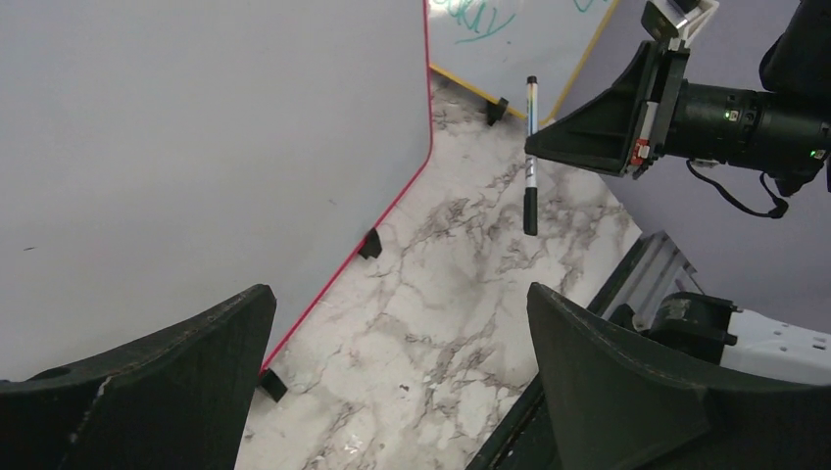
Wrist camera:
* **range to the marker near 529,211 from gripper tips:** 24.7 centimeters
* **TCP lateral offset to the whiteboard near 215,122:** 9.8 centimeters left
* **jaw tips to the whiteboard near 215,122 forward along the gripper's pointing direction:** 10.6 centimeters
